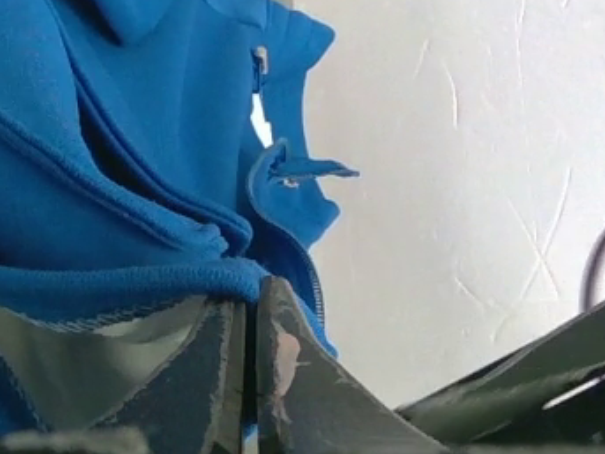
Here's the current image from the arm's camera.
**How far off is the surface at column 579, row 269 from whoever took this picture?**
785mm.

**Okay, the surface at column 371, row 136 versus the blue hem located at column 194, row 281: which one's closer to the camera?**
The blue hem located at column 194, row 281.

**camera-to-surface at column 445, row 198 minus camera-to-surface at column 314, row 214?**
145mm.

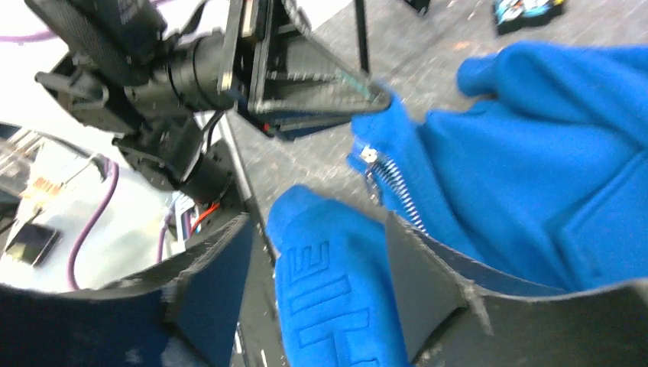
**How far off is the slider located at column 369, row 155 from whoever took this picture?**
206mm.

**Okay, the surface at column 419, row 333 versus the surface at column 400, row 277: which one's closer to the camera?**
The surface at column 419, row 333.

**camera-to-surface at column 55, row 169 minus camera-to-surface at column 88, row 143?**
417mm.

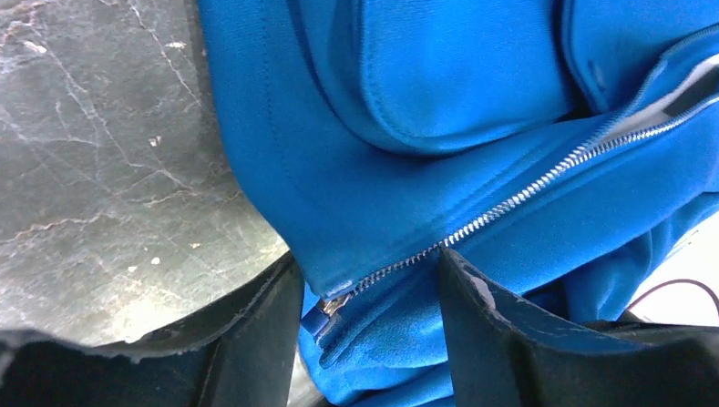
**How far off is the slider located at column 333, row 305 from whoever took this picture?**
130mm.

**Okay, the surface at column 311, row 134 versus the surface at column 381, row 16: which one's closer to the camera?**
The surface at column 381, row 16.

**camera-to-surface at column 43, row 263 minus camera-to-surface at column 694, row 401?**
87mm.

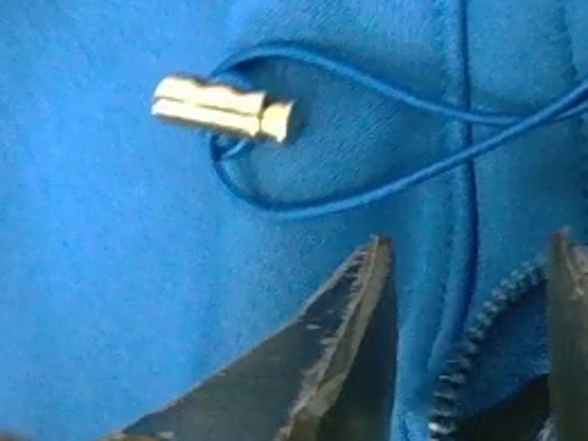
**How far off is the surface at column 444, row 19 from whoever took this picture?**
150mm.

**Okay, the surface at column 19, row 122 versus the surface at column 260, row 399: which one's closer to the camera?**
The surface at column 260, row 399.

**camera-to-surface at column 21, row 266 minus camera-to-surface at column 341, row 93?**
63mm.

